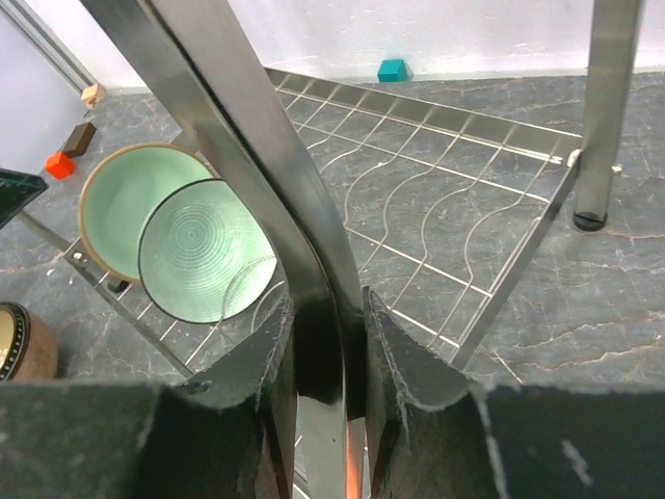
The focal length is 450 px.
how much further forward from the fingertips to the brown bowl at (0, 347)
I need it in cm. Tell me briefly. Answer: I'd say 10.6 cm.
how far do I still have to push forward to be even with the teal block
I need it in cm. Tell me briefly. Answer: Still 40.9 cm.
How far across, left or right, is the teal block from the jaws? I need it in cm. Tell me briefly. Answer: For the teal block: 6.6 cm to the right.
For the brown bowl at (0, 347), what's the left/right correction for the gripper? I need it in cm. Tell me briefly. Answer: For the brown bowl at (0, 347): 30.5 cm to the left.
